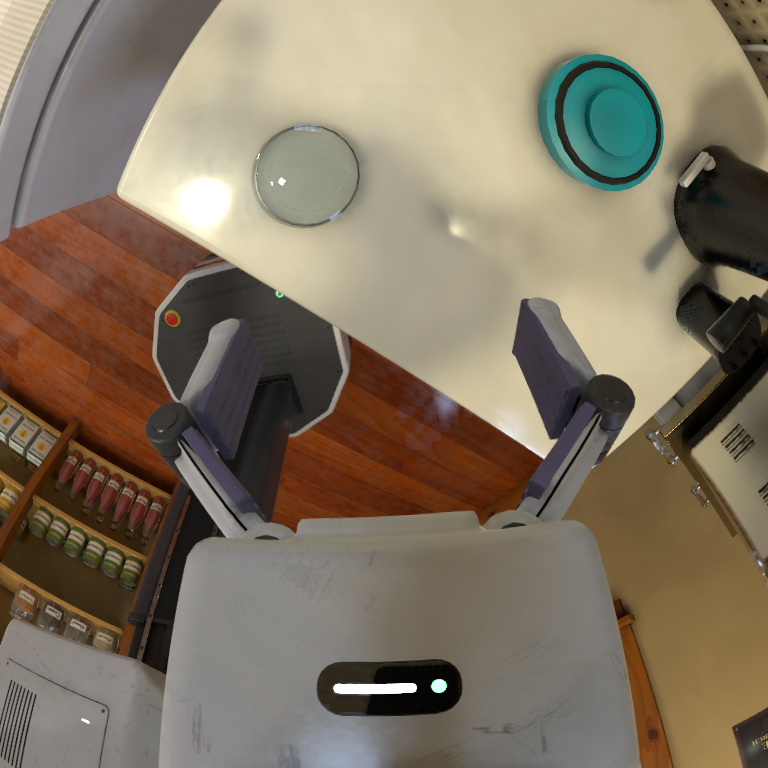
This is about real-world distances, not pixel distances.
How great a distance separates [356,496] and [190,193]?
1.566 meters

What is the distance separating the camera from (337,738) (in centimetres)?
3.4

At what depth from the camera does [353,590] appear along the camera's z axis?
5.0 cm

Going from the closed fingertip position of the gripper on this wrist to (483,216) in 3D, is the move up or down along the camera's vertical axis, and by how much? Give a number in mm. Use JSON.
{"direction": "up", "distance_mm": 124}

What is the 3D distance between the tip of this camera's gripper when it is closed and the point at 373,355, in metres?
1.133

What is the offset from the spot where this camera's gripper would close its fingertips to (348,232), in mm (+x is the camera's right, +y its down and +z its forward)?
(-30, -109, 167)

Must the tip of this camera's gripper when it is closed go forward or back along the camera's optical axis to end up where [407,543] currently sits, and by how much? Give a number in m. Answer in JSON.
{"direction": "back", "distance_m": 0.080}

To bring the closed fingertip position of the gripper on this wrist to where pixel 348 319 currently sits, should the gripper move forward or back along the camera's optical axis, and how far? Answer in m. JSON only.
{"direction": "forward", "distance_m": 0.214}

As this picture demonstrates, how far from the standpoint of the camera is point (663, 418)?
0.456 meters

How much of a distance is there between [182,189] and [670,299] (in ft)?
1.672

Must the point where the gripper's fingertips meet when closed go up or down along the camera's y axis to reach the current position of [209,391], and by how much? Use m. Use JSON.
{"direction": "down", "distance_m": 0.021}

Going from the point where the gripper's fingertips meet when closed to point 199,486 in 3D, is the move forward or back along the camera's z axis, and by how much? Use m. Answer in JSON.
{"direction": "back", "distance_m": 0.048}

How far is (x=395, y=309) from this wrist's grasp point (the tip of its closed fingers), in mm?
216

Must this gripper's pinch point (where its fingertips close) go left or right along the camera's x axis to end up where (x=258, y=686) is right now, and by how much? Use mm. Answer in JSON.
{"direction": "left", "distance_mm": 17}

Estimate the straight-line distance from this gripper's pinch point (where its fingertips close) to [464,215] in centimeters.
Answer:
21.5

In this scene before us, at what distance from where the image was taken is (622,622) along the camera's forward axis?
35.66 inches

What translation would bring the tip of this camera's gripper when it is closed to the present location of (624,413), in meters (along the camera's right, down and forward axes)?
(0.062, 0.026, -0.050)

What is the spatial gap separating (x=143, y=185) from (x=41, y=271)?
4.298ft

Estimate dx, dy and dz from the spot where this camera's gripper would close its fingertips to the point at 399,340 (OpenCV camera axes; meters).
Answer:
(0.015, -0.023, 0.229)

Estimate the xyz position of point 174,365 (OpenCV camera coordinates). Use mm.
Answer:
(-586, -52, 958)
